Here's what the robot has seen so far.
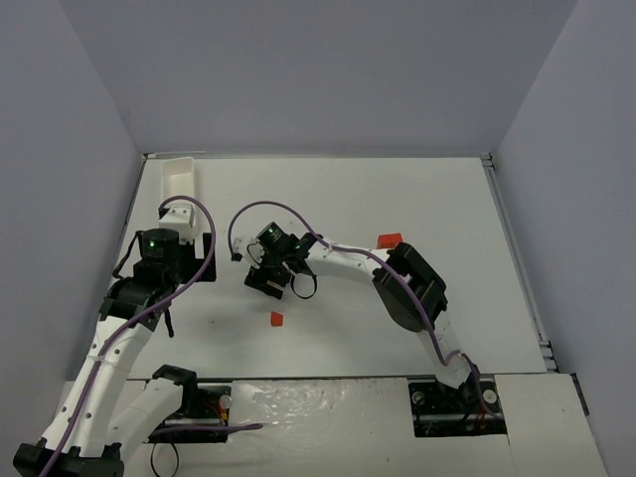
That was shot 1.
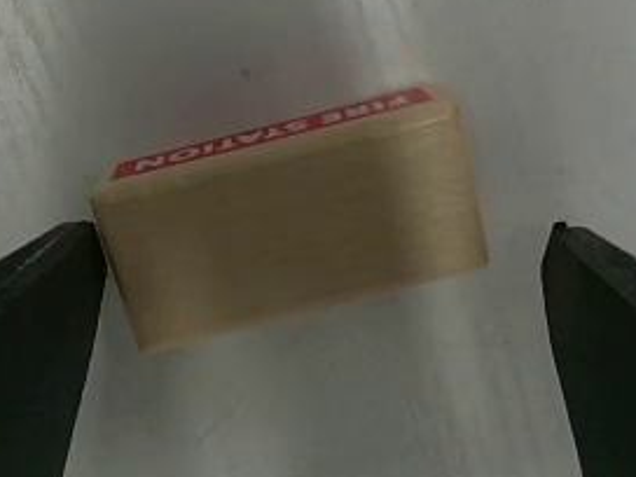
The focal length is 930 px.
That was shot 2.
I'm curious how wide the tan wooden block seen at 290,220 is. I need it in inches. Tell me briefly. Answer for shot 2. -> The estimated width of the tan wooden block seen at 290,220 is 1.2 in.
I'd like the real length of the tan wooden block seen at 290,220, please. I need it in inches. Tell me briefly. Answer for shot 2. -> The longest measurement of the tan wooden block seen at 290,220 is around 2.3 in.
